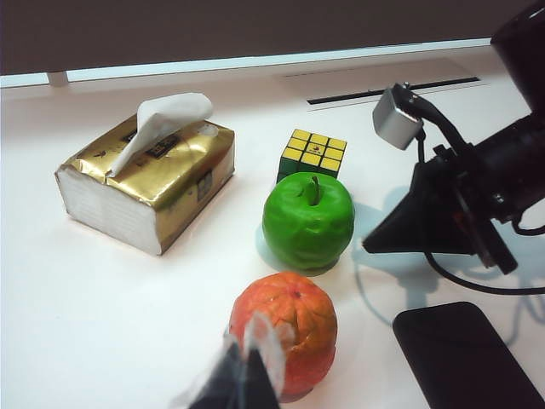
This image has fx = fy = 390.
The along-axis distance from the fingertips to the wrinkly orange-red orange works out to 9.7 centimetres.
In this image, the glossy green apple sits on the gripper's right.
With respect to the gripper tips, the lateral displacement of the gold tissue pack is 9.8 centimetres left.
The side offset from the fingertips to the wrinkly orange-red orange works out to 1.2 centimetres right.
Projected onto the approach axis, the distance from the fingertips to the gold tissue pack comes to 21.7 centimetres.
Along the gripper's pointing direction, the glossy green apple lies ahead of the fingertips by 18.9 centimetres.
